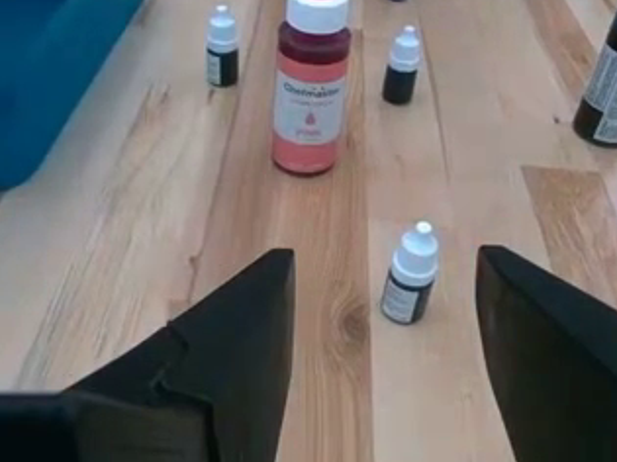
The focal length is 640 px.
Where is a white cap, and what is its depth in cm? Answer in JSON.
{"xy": [414, 263], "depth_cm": 25.1}
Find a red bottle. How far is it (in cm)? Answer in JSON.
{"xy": [314, 36], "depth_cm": 28.7}
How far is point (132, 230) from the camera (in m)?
0.298
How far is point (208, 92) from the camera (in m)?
0.390
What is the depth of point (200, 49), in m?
0.429
